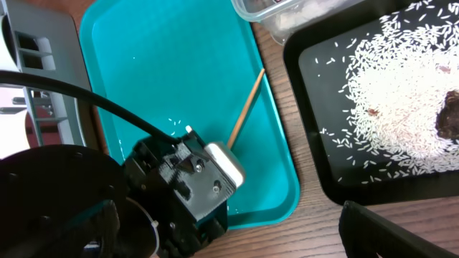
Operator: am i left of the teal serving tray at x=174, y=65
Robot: no
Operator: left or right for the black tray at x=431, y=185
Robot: right
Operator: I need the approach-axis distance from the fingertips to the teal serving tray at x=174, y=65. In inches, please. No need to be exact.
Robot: 11 inches
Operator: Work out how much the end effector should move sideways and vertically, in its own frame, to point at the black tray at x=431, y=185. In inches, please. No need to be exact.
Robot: 8 inches right; 3 inches down
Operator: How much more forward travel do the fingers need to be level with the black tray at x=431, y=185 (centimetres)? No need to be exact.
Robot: 11 centimetres
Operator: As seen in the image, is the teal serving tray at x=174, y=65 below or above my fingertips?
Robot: above
